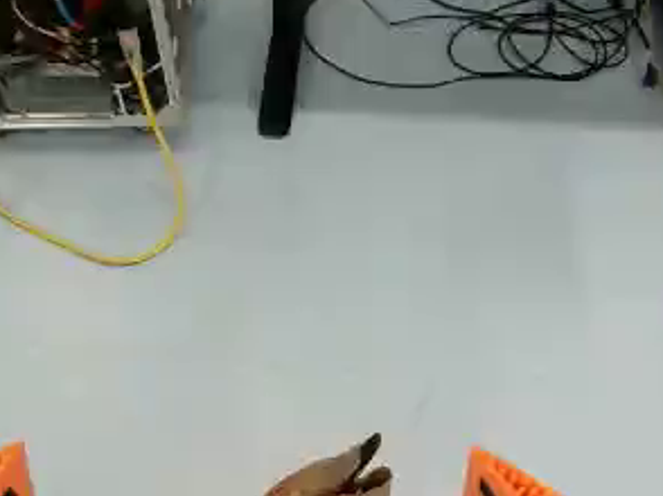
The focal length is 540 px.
Guess how far the spot at pixel x=253, y=246 is from the lens. Tell me briefly.
101.5 cm.
Range to the spot at pixel x=240, y=161? Tell me briefly.
Roughly 112.8 cm from the viewpoint.
Compute the depth of the spot at pixel x=515, y=404 in camera coordinates. Tell me briefly.
Close to 89.3 cm.
how far apart the spot at pixel x=407, y=296 and the spot at pixel x=165, y=233
Tell me briefly.
Best guess: 46.2 cm.
Let me know whether the spot at pixel x=407, y=296 is farther from the camera than 190 cm.
No
Which one is deeper in the image, the spot at pixel x=440, y=7 or the spot at pixel x=165, y=233? Tell me briefly.
The spot at pixel x=440, y=7, by depth.
